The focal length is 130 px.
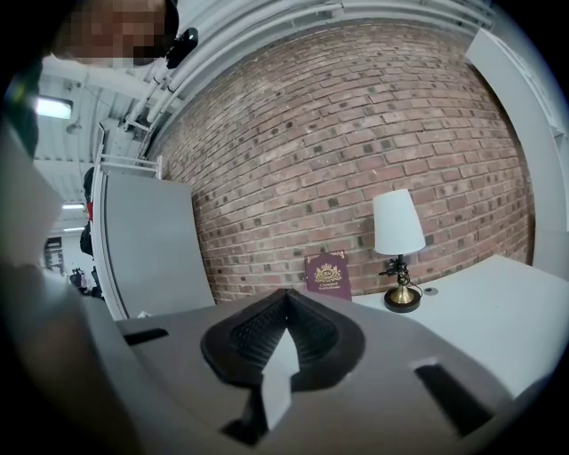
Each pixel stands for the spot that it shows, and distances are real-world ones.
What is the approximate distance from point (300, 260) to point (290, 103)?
772 mm

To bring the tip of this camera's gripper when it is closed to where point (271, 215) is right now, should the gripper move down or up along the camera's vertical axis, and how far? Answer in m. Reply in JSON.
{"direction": "up", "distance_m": 0.093}

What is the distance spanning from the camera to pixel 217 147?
2.404 feet

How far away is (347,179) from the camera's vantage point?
487 millimetres

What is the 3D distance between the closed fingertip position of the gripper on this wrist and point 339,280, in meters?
0.414

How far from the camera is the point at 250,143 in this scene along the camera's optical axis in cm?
63.9

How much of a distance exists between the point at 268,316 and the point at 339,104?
75.3cm

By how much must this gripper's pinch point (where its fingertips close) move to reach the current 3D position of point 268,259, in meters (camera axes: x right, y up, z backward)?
(-0.077, -0.123, -0.535)

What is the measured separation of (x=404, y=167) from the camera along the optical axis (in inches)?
15.58

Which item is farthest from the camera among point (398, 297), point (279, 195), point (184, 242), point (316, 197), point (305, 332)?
point (184, 242)

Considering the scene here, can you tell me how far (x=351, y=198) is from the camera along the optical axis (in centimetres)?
48.7

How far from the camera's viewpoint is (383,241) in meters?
0.336

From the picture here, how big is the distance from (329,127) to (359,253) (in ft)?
1.789

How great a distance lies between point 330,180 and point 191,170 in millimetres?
977

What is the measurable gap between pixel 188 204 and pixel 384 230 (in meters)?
0.975

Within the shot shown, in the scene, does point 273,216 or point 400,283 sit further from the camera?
point 273,216

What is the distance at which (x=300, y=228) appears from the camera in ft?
1.874

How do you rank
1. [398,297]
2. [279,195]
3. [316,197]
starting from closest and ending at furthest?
1. [398,297]
2. [316,197]
3. [279,195]

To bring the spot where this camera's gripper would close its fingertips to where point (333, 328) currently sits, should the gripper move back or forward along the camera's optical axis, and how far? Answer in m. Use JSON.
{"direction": "back", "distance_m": 0.051}

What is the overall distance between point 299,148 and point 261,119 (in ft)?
0.977

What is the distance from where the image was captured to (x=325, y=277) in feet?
1.514

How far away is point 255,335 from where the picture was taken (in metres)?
0.066

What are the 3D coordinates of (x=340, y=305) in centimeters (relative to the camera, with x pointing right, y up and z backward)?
(3.6, -5.3, -7.7)

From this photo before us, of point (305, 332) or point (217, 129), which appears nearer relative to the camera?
point (305, 332)

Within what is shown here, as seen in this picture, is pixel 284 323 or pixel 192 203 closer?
pixel 284 323

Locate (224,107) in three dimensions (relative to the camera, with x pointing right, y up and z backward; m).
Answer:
(-0.426, 0.810, -0.703)

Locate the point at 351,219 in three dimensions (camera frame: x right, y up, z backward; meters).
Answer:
(0.255, 0.020, -0.492)
